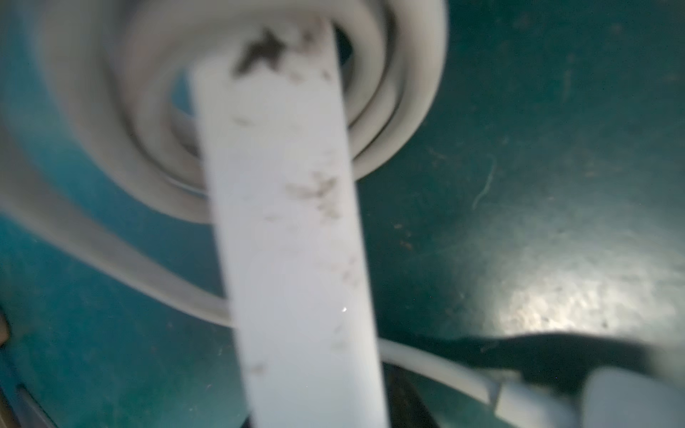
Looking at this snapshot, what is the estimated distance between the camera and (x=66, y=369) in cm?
21.7

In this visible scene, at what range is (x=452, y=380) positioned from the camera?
0.086 m

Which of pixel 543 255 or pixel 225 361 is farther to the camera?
pixel 225 361

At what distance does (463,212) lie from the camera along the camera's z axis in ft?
0.262

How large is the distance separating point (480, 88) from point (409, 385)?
8.7cm

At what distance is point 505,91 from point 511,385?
3.48 inches

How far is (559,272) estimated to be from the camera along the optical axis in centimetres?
7.3

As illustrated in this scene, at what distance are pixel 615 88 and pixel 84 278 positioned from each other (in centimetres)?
29.2

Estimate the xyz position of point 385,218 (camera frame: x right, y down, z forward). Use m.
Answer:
(0.018, -0.004, 0.090)

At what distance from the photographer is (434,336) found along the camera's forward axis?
0.297 ft

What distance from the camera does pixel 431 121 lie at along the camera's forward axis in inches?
3.10

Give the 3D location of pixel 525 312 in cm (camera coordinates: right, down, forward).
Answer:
(6.1, 2.5, 7.8)

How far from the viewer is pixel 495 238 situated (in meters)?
0.078

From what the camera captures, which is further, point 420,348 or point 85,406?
point 85,406

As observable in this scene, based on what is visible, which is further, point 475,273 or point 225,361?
point 225,361

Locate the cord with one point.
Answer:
(419, 92)

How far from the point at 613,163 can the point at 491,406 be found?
0.258 feet

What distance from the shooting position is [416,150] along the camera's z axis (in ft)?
0.269
